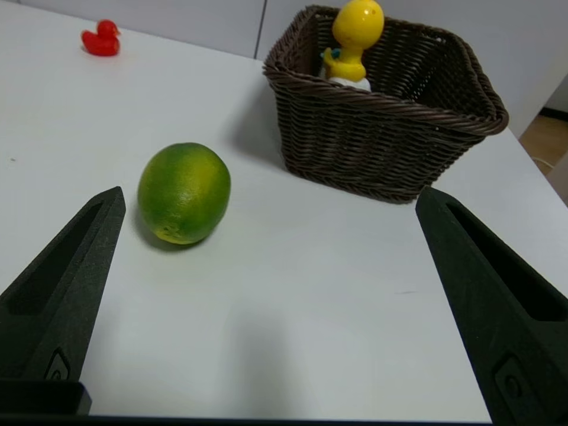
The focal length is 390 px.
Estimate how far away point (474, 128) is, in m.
0.28
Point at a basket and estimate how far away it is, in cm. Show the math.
Pixel: (386, 142)
Edge pixels: (270, 84), (498, 133)
Apparent size = √((498 - 270)² + (133 - 84)²) = 233 px
Actual size ≈ 17.5 cm
Distance from the camera = focal length × actual size / apparent size = 390 × 17.5 / 233 = 29.3 cm
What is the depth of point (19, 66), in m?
0.46
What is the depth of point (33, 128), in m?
0.37
